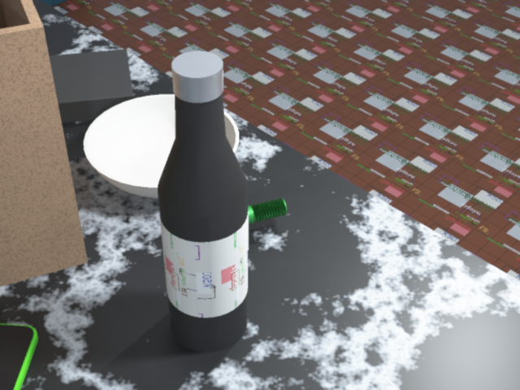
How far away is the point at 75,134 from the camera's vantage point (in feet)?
2.569

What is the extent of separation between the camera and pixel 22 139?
0.549 meters

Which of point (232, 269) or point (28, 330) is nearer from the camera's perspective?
point (232, 269)

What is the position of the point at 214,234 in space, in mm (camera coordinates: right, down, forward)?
(-30, 26, 500)

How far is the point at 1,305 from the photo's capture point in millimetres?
611

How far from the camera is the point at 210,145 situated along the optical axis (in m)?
0.471

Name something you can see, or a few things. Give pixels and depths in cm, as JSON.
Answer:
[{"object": "bottle", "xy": [203, 213], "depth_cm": 48.8}]

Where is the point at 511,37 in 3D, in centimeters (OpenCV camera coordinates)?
(87.8, -54.9, 269.6)

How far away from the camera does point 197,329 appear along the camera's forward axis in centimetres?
56.3

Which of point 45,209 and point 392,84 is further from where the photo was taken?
point 392,84

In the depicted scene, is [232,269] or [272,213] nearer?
[232,269]

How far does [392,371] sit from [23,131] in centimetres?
31.8

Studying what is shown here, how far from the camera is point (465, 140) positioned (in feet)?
7.335

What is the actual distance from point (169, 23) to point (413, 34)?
859mm

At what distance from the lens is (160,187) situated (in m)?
0.502

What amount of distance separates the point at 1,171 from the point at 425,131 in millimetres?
1846

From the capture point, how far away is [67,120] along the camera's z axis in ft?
2.611

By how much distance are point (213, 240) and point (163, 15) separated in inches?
94.58
